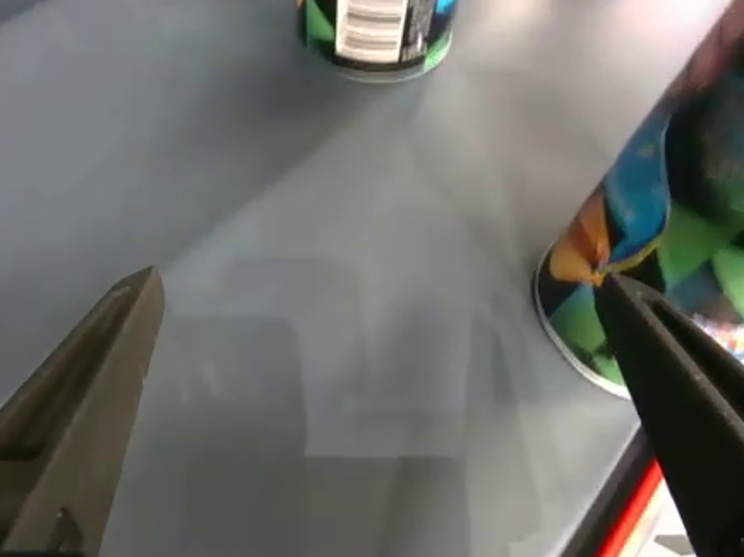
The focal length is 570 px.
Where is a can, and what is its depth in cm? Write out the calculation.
Pixel: (383, 36)
Endpoints: (300, 39), (451, 39)
Span in the image = 451 - 300 = 151 px
Actual span ≈ 6.0 cm
Distance from the camera = focal length · actual span / span in the image = 570 · 6.0 / 151 = 22.6 cm
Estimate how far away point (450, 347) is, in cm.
18.0
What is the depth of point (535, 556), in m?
0.151
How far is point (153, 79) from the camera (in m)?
0.230
